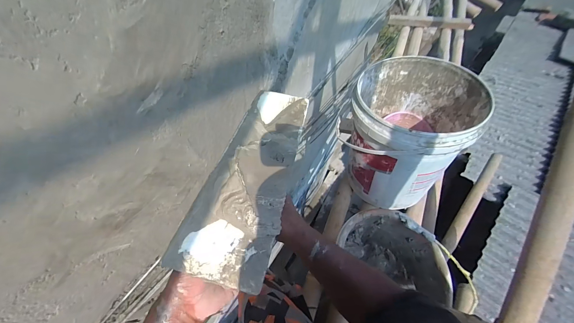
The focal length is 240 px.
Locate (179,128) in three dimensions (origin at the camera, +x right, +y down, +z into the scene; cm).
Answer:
(-26.4, -8.2, 60.2)

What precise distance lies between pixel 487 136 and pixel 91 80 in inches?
103.84

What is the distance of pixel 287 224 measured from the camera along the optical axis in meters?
0.340

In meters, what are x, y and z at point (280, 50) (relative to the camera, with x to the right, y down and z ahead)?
(-0.023, -0.370, 0.814)

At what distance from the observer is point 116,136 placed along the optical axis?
1.537ft

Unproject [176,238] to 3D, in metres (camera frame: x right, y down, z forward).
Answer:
(-0.124, 0.087, 0.274)

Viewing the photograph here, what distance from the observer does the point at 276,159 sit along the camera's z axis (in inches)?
12.72

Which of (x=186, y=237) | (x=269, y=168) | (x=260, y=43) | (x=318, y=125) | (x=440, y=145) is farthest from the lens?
(x=318, y=125)

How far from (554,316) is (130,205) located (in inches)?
78.76

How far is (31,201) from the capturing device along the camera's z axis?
401mm

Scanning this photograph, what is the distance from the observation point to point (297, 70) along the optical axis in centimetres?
96.9

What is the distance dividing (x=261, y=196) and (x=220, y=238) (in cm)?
6.5

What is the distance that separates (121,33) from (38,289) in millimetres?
537

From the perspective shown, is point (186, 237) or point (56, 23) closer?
point (186, 237)

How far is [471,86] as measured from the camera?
0.625 m

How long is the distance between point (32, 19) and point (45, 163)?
21.2cm

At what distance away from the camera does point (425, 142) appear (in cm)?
52.5

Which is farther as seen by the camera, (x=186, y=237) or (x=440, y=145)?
(x=440, y=145)

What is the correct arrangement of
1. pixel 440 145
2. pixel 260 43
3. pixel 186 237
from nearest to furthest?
1. pixel 186 237
2. pixel 440 145
3. pixel 260 43

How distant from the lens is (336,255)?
0.366 m

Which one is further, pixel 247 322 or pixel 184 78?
pixel 247 322

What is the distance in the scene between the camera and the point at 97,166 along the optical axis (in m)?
0.471

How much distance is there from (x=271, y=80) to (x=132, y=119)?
50.0cm
